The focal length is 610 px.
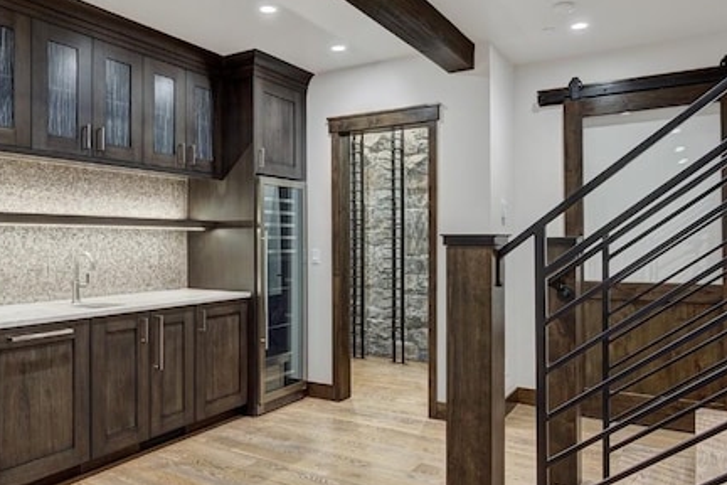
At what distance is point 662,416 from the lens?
4.45 metres

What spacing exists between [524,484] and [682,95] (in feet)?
9.03

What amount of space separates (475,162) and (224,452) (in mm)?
2524

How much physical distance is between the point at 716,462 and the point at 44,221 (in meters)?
3.29

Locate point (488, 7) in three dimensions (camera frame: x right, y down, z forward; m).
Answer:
(0.70, -1.33, 3.60)

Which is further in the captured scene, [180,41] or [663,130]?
[180,41]

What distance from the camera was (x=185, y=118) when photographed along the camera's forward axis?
13.4 feet

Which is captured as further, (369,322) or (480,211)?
(369,322)

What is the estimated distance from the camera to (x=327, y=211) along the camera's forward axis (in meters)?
4.80

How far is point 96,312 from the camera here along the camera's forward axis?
309 cm

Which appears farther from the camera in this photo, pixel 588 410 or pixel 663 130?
pixel 588 410

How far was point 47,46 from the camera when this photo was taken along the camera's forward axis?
3145mm

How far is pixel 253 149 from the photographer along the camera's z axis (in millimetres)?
4309

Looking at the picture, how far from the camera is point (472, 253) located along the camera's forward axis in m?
1.79

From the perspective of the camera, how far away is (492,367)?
1766 millimetres

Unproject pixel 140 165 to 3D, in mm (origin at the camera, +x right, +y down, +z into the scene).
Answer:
(-1402, -482, 3710)

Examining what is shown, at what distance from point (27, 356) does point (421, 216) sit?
14.9ft

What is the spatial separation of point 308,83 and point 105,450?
314cm

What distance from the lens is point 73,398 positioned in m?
2.96

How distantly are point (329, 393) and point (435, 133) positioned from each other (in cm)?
215

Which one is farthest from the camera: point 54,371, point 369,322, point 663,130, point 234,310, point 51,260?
point 369,322

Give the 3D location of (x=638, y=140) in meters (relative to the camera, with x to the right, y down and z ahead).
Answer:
(1.87, -0.69, 4.42)

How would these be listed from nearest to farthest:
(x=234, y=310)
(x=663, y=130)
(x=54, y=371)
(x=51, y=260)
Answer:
(x=663, y=130) → (x=54, y=371) → (x=51, y=260) → (x=234, y=310)
